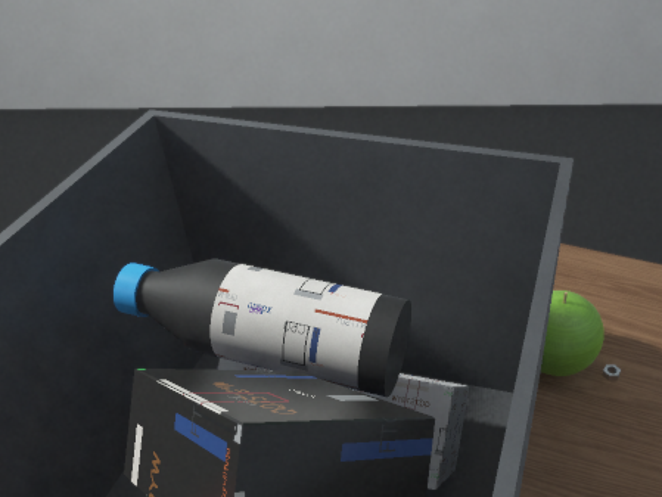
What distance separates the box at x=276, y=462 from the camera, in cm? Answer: 24.7
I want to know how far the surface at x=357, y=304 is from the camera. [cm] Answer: 37.5
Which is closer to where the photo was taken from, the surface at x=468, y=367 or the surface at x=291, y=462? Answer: surface at x=291, y=462
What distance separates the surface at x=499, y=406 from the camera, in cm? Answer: 55.6
